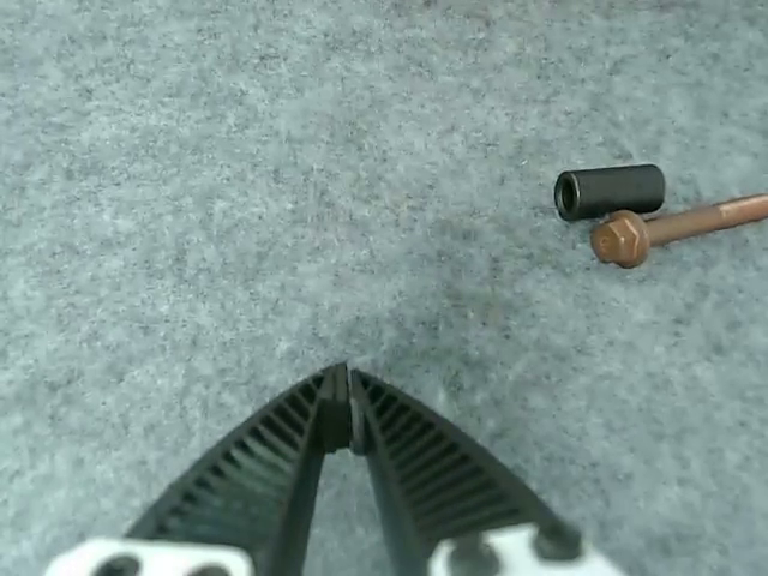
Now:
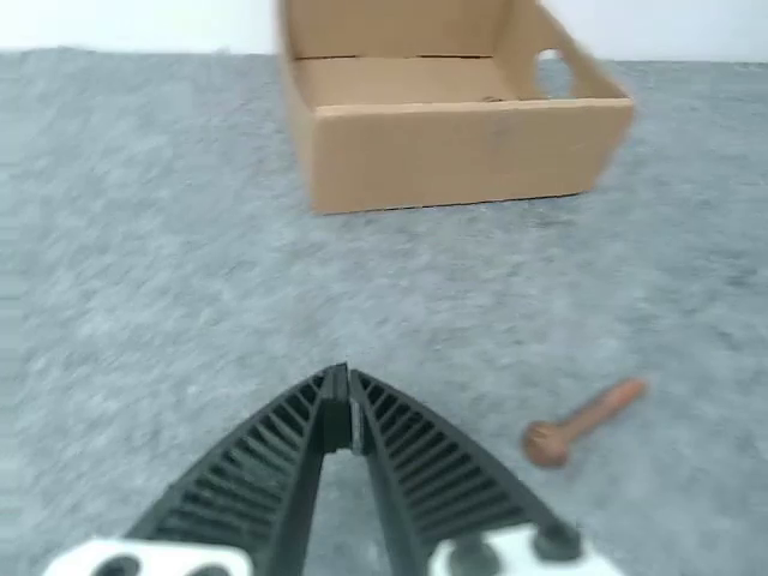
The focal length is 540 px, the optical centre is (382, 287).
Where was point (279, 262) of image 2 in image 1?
[315, 54]
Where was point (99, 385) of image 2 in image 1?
[107, 201]
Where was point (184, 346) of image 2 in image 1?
[204, 157]
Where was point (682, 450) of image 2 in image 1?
out of view
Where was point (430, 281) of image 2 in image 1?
[508, 79]
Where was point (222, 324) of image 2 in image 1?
[249, 131]
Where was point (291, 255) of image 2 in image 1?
[330, 44]
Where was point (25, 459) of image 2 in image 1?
[30, 283]
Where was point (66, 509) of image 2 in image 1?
[81, 339]
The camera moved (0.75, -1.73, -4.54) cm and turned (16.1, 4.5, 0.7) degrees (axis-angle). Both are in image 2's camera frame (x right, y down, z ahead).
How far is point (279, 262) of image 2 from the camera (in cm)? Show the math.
In image 1: (315, 54)
Lens distortion: small
With the camera's turn undone = (315, 54) rotated by (-16.1, -4.5, -0.7) degrees = (276, 218)
Parallax in y = 218 − 262 = -44 px
Pixels from centre = 218 − 287 = -69 px
Depth = (focal length × move down − pixels from centre × move ahead) / parallax = (540 × (-1.73) − (-69) × (-4.54)) / (-44) = (-934.2 − 313.26) / (-44) = -1247.46 / (-44) = 28.4 cm
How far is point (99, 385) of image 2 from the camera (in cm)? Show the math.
In image 1: (107, 201)
Lens distortion: small
With the camera's turn undone = (107, 201) rotated by (-16.1, -4.5, -0.7) degrees = (52, 357)
Parallax in x = 52 − 99 = -47 px
Pixels from centre = 52 − 382 = -330 px
Depth = (focal length × move right − pixels from centre × move ahead) / parallax = (540 × 0.75 − (-330) × (-4.54)) / (-47) = (405 − 1498.2) / (-47) = -1093.2 / (-47) = 23.3 cm
